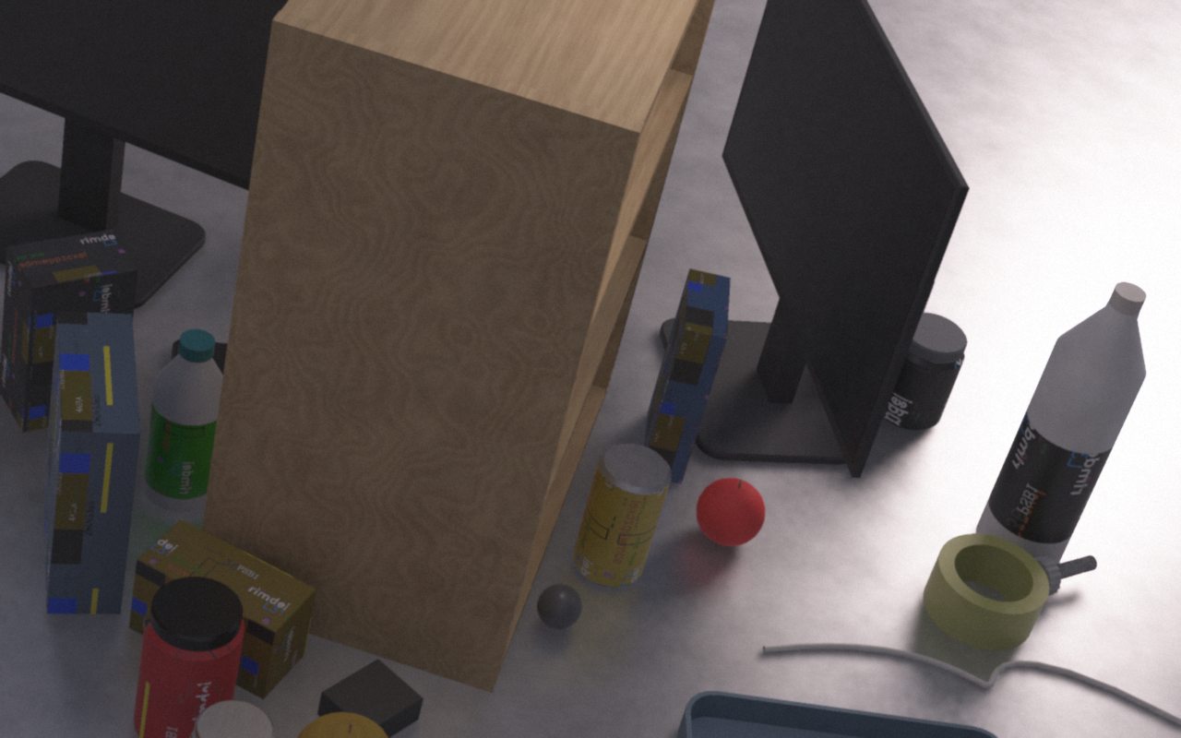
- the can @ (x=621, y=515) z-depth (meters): 1.9
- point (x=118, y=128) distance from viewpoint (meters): 2.1
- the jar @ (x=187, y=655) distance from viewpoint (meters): 1.7
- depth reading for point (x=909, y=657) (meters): 2.0
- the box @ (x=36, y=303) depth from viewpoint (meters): 1.9
